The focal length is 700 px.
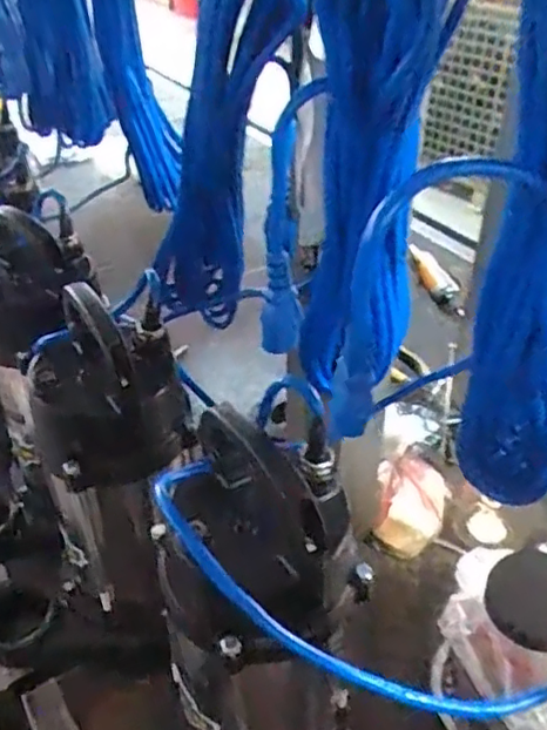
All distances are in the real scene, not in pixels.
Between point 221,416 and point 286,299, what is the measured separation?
8.2 centimetres

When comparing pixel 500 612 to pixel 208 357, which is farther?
pixel 208 357

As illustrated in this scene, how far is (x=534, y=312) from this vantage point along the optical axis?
1.197ft

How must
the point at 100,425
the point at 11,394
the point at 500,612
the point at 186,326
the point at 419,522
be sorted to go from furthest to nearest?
the point at 186,326, the point at 419,522, the point at 11,394, the point at 500,612, the point at 100,425

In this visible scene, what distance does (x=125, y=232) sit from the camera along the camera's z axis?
1.482m

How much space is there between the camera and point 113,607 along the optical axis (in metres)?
0.623

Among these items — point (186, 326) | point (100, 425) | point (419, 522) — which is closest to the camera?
point (100, 425)

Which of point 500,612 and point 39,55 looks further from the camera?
point 39,55

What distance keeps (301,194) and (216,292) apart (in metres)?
0.195

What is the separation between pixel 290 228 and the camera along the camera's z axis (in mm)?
555

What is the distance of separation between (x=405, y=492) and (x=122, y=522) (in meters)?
0.355

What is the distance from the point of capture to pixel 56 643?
2.072 feet

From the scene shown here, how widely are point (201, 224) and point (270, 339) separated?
0.239 metres

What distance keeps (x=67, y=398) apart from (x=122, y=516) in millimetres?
125

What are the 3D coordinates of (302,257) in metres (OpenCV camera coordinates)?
(0.023, -0.087, 0.569)

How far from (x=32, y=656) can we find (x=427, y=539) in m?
0.435

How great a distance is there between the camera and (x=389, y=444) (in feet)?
2.615

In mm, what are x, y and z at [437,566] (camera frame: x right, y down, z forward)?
(184, 227, 801)

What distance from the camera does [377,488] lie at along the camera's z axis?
77.0 cm

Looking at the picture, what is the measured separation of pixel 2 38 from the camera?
79.2 cm

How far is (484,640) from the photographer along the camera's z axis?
23.37 inches

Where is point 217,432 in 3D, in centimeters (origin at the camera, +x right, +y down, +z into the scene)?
(-3.4, 4.1, 42.6)

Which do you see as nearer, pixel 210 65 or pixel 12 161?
pixel 210 65
